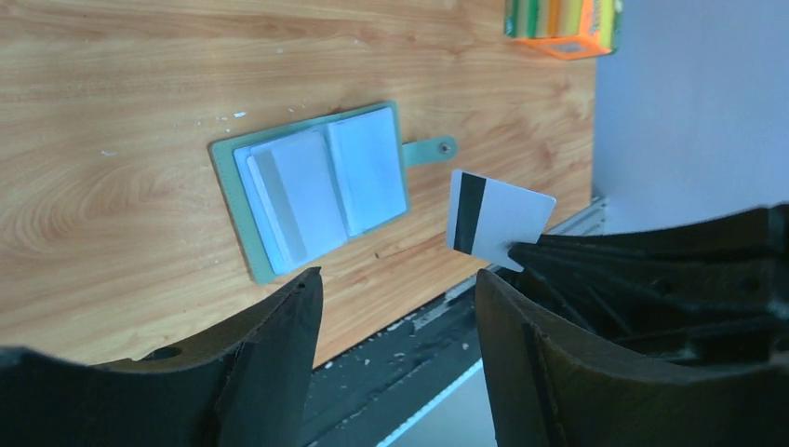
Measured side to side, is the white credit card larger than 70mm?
No.

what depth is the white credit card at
224mm.

